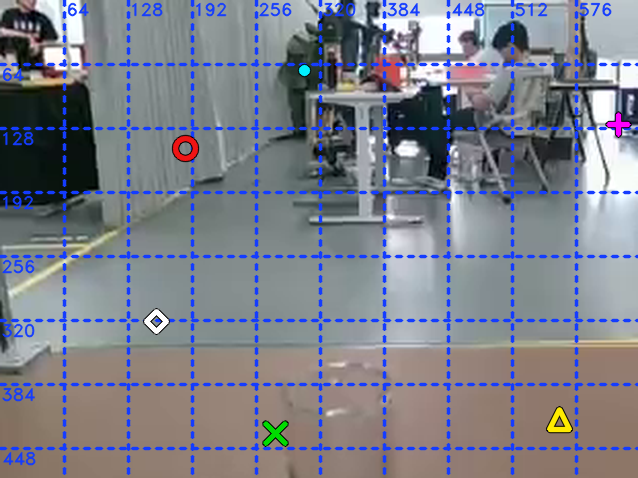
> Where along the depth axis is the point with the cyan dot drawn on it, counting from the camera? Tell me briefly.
Approximately 7.19 metres.
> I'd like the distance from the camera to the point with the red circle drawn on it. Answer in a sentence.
The depth is 5.81 metres.
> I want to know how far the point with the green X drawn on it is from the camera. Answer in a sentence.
The camera is 0.50 metres from the point with the green X drawn on it.
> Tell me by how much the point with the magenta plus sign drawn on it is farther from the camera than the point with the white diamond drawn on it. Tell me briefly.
3.24 metres more distance.
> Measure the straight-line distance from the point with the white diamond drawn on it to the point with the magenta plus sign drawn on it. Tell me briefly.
Around 4.70 metres, point to point.
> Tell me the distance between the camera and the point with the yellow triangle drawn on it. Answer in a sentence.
It's about 0.49 metres away.
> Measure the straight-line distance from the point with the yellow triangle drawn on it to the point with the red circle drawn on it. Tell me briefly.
Straight line: 5.48 metres.
